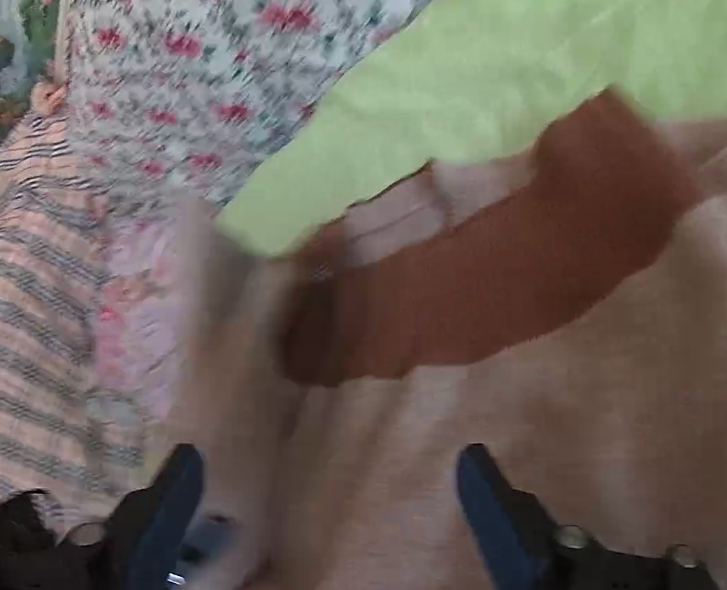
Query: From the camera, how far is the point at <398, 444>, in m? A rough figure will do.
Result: Approximately 0.20 m.
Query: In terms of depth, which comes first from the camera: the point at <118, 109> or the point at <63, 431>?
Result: I'd say the point at <118, 109>.
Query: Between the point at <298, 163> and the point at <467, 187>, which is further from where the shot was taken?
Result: The point at <298, 163>, by depth.
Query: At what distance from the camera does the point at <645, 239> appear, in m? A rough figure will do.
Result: I'd say 0.12 m.
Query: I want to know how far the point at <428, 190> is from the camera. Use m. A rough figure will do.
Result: It's roughly 0.27 m from the lens.
